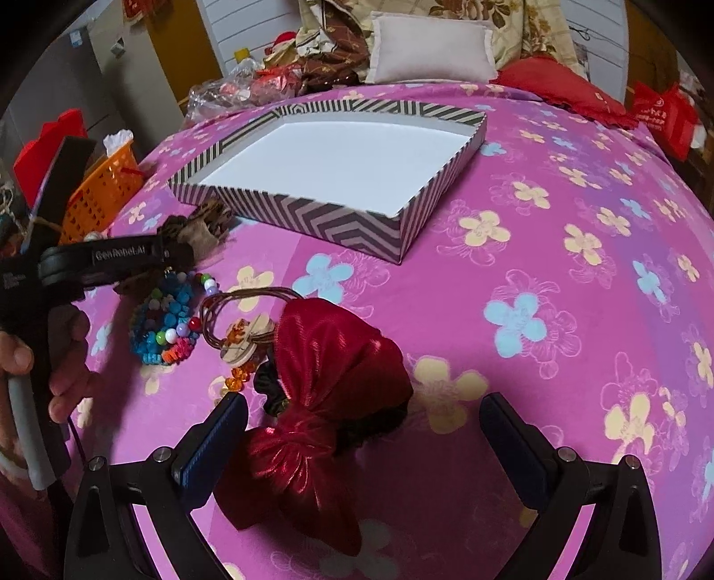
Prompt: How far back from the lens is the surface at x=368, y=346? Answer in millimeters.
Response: That's 103 mm.

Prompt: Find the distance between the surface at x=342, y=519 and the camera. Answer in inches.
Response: Estimated at 3.0 in.

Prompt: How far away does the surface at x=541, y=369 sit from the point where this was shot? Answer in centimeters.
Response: 11.4 cm from the camera.

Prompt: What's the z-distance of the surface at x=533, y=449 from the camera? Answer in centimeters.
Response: 6.4 cm or so.

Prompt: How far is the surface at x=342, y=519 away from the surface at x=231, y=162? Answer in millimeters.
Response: approx 413 mm

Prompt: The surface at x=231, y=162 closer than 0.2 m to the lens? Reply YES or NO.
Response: NO

